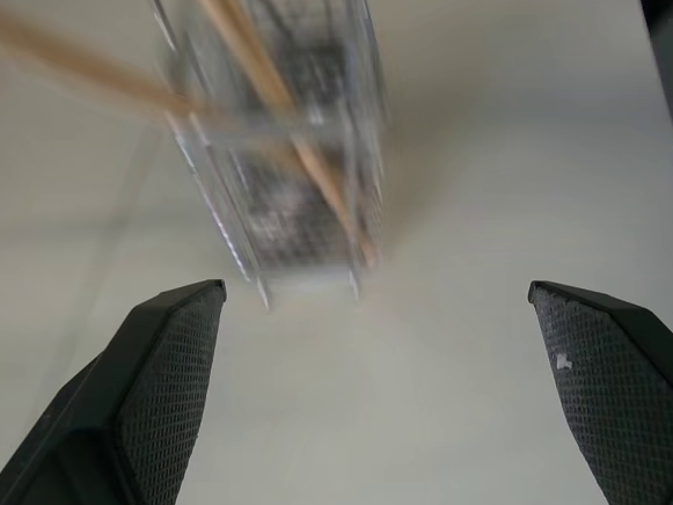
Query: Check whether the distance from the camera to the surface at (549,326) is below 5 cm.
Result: No
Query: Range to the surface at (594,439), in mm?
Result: ~78 mm
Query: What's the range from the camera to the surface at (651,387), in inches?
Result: ~2.5 in
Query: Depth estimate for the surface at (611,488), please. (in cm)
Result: ~7.4 cm
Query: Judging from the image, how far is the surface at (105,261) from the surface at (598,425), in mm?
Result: ~309 mm
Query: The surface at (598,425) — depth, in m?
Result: ~0.078 m
